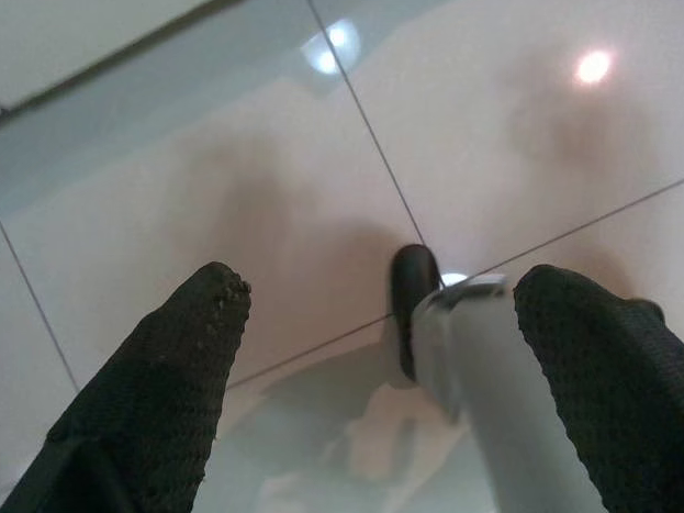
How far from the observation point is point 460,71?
0.609 meters

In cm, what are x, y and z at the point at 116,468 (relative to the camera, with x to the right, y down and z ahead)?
(-3.0, 2.8, 5.8)

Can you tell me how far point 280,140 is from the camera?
0.633m

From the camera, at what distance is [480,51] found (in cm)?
60.6

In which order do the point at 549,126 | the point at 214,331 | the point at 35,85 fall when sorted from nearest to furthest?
the point at 214,331
the point at 35,85
the point at 549,126

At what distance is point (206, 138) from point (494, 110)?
409mm

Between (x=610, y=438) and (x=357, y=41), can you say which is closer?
(x=610, y=438)

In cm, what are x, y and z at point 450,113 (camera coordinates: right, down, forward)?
(15.1, -19.8, 61.4)

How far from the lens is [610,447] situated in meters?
0.069

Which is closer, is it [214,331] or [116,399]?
[116,399]

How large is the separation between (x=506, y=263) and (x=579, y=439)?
57.3cm

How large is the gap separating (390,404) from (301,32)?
0.538m

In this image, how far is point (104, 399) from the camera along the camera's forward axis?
2.47 inches

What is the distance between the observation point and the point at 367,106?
2.038 feet

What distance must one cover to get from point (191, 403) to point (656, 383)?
2.75 inches

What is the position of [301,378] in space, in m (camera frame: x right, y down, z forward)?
(-0.058, 0.175, 0.635)

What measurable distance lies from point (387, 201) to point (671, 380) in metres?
0.572

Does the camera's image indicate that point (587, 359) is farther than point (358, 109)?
No

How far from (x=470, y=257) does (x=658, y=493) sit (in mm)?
579

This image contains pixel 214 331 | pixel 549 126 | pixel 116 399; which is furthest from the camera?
pixel 549 126

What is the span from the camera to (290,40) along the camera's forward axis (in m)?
0.625

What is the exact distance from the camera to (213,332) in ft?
0.269

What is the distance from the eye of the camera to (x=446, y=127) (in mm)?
615
